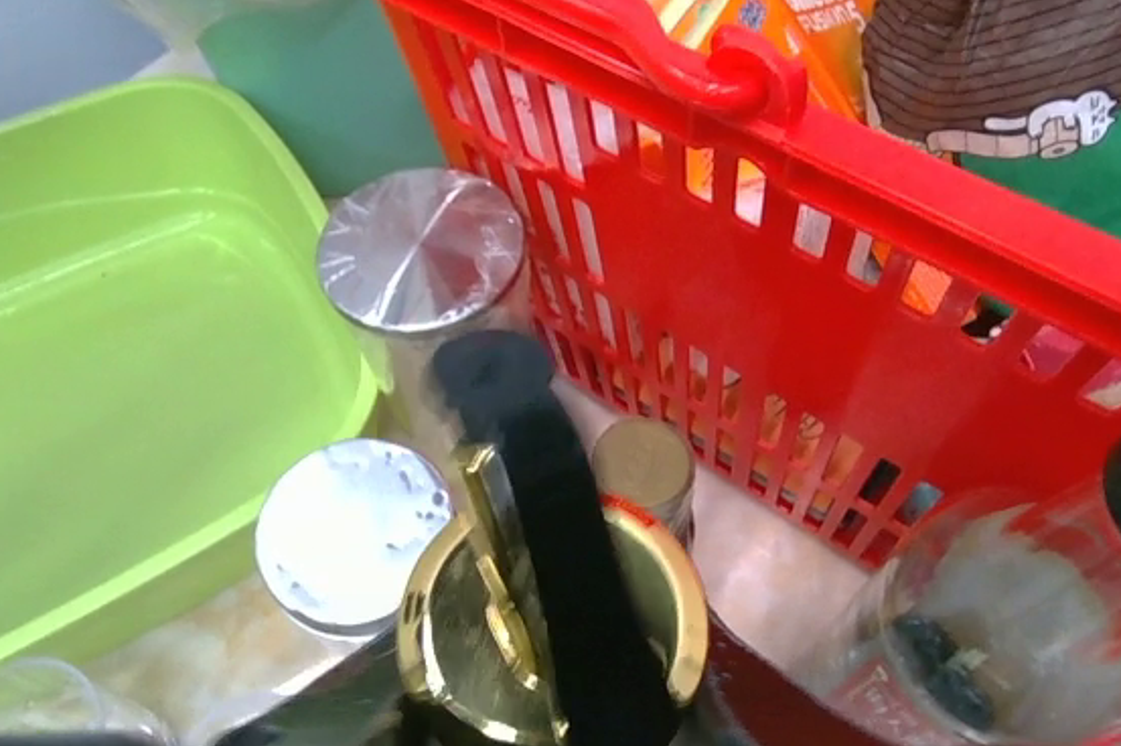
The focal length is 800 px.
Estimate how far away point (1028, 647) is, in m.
0.168
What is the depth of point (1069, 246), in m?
0.145
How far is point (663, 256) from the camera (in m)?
0.249
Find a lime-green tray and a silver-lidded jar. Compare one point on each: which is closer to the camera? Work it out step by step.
Lime-green tray: pixel (148, 353), depth ≈ 42.9 cm
Silver-lidded jar: pixel (422, 248), depth ≈ 25.6 cm
Depths: 25.6 < 42.9
Answer: silver-lidded jar
